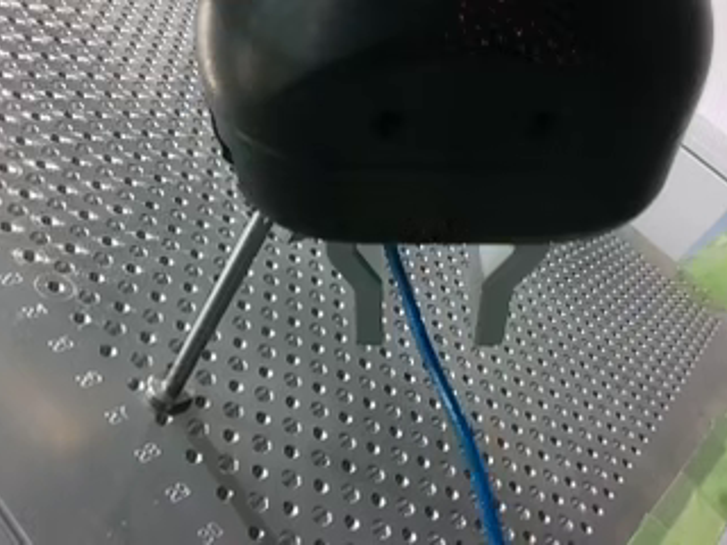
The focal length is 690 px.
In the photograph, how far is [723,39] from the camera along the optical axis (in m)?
1.210

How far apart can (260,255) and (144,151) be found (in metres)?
0.098

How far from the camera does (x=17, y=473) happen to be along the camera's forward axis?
0.238 meters

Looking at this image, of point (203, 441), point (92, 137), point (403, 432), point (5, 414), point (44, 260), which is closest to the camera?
point (5, 414)

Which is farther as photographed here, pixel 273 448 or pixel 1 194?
pixel 1 194

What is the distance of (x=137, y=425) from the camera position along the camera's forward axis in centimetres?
27.5

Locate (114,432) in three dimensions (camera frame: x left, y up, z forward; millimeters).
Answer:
(96, -62, 268)

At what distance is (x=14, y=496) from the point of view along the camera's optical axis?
23.2 centimetres

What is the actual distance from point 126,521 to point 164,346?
0.088 metres

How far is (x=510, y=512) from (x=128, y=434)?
0.188m

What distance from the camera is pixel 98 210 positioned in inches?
14.18

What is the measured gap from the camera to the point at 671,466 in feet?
1.470

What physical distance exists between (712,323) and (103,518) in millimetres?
631

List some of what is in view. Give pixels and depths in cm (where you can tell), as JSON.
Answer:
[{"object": "slim upright post", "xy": [212, 309], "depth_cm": 26.2}, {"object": "blue cable", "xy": [437, 369]}]

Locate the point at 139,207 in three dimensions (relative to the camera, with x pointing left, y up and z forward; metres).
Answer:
(0.121, 0.035, 0.377)

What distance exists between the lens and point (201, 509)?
0.261 m

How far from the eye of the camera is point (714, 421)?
529 mm

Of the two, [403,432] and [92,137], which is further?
[92,137]
